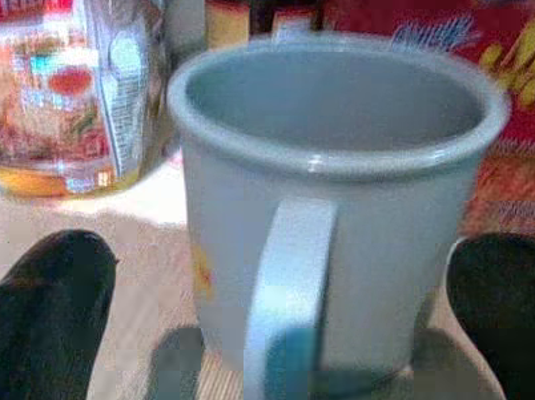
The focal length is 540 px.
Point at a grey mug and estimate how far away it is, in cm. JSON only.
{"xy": [332, 209], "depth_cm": 10.5}
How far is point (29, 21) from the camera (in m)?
0.21
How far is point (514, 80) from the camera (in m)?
0.17
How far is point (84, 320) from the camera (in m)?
0.08
